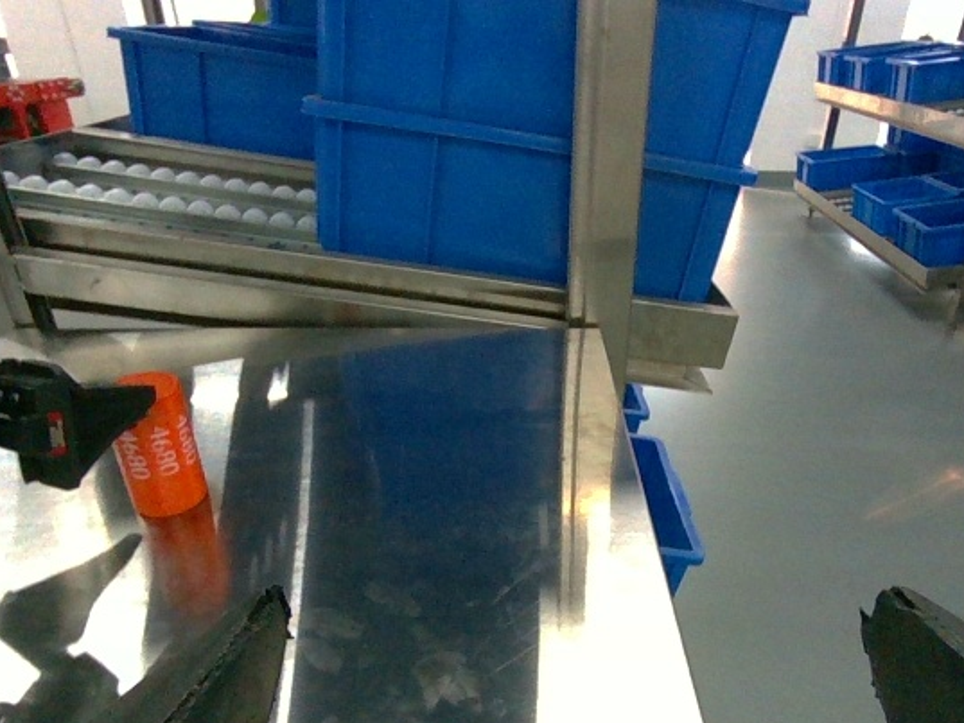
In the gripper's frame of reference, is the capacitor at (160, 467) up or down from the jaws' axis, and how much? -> 6.4 inches down
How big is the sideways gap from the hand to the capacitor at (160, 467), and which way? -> 9.0 inches to the left
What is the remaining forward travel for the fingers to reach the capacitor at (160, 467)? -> approx. 11.7 inches
